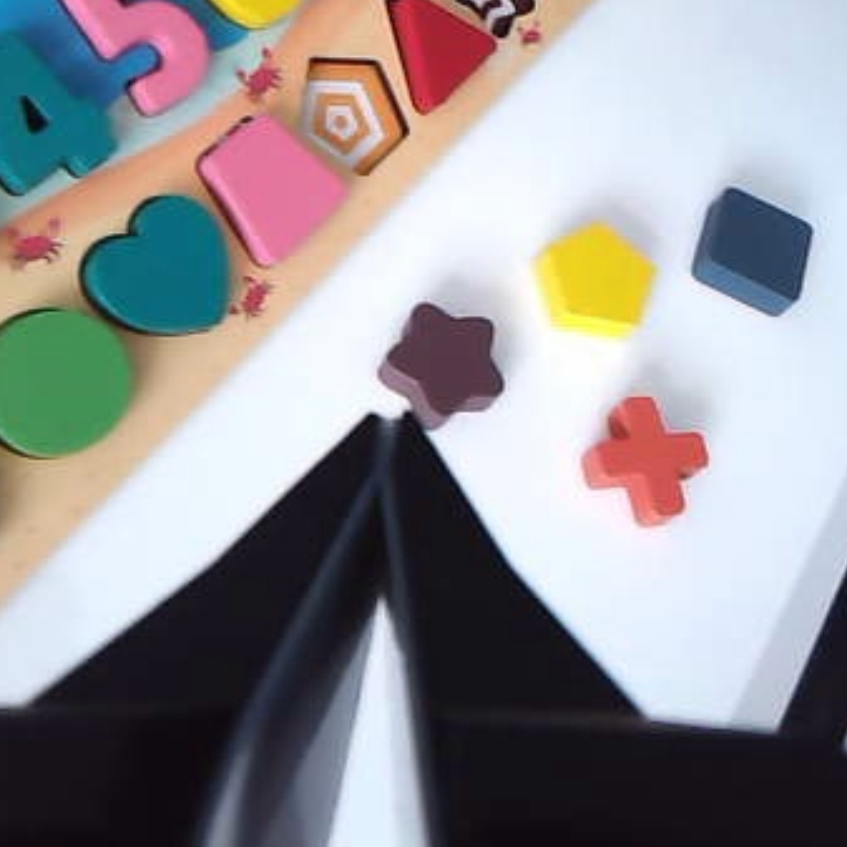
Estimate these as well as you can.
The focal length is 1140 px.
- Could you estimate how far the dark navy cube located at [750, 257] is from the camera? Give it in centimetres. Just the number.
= 36.4
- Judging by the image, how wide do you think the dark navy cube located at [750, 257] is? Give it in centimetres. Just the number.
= 3.5
